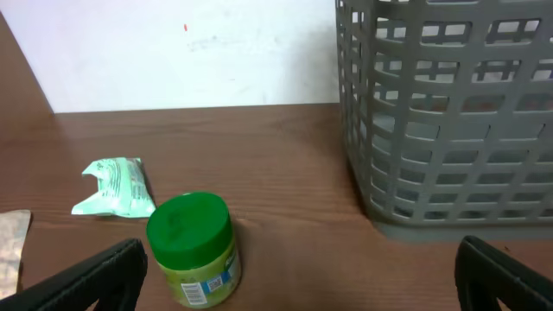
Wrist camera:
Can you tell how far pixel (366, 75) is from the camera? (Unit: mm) It's roughly 221 mm from the lens.
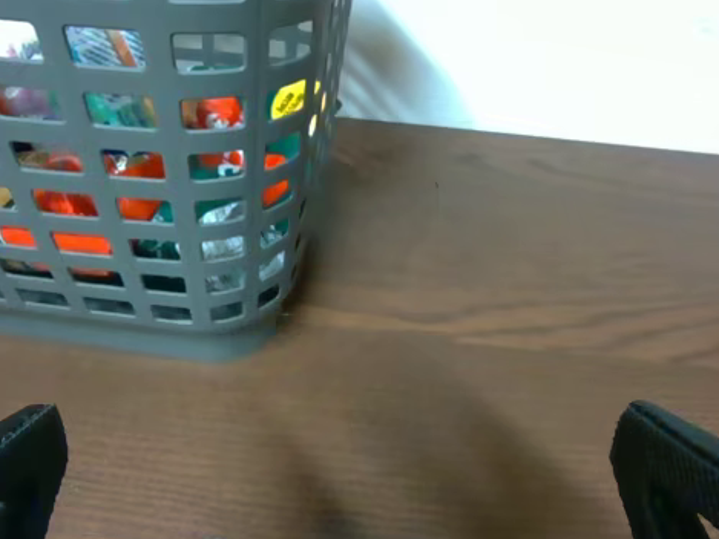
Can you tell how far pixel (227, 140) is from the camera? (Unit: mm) It's roughly 188 mm from the lens.
